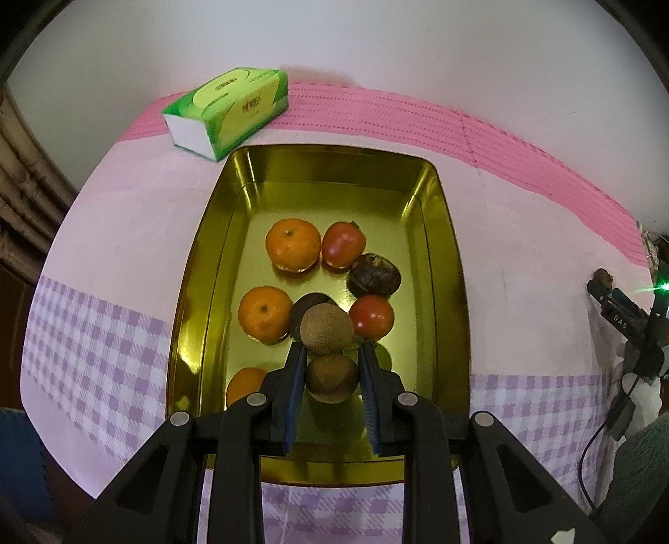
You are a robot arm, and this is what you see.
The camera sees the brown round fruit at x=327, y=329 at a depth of 12 cm.
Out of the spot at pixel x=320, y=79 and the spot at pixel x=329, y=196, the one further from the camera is the spot at pixel x=320, y=79.
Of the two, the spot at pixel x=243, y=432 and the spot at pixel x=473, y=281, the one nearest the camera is the spot at pixel x=243, y=432.
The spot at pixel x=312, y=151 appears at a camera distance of 19 cm.
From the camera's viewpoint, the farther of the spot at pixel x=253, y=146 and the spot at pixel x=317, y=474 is the spot at pixel x=253, y=146.
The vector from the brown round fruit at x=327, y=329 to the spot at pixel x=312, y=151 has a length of 15 cm.
